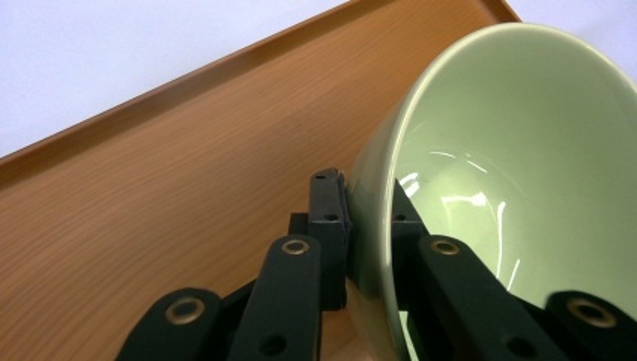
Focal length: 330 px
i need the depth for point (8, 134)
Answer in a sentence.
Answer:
The camera is 14.6 cm from point (8, 134).
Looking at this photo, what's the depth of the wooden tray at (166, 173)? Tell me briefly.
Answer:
About 15.9 cm.
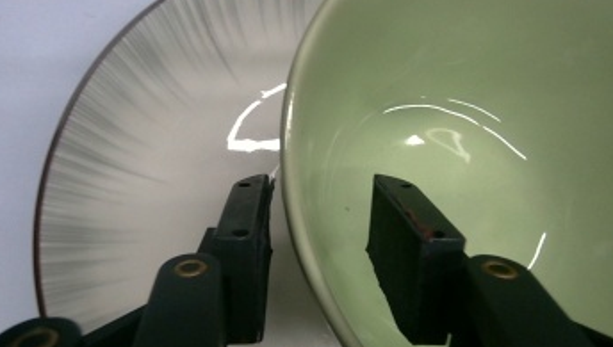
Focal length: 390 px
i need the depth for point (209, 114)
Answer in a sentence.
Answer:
The camera is 13.4 cm from point (209, 114).
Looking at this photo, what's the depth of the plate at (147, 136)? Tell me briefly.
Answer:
About 12.3 cm.
